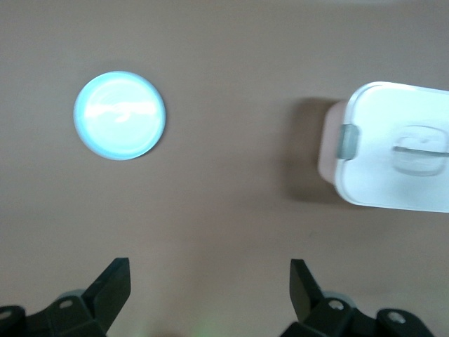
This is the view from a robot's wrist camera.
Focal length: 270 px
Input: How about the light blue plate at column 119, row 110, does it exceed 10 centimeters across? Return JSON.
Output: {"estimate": true}
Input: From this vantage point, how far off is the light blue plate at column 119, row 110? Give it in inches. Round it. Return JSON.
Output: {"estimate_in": 23}
